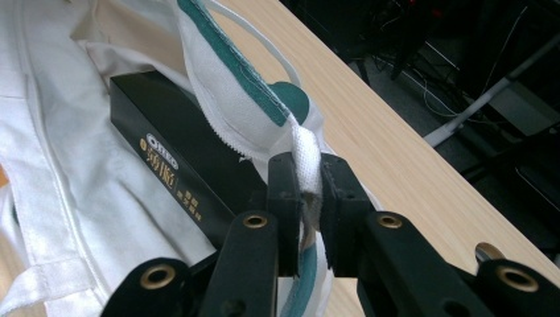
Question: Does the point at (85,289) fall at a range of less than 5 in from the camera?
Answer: No.

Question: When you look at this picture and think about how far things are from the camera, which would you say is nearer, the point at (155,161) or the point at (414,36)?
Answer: The point at (155,161) is the nearer one.

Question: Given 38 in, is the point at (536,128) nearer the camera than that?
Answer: No.

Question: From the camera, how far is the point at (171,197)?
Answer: About 10.0 in.

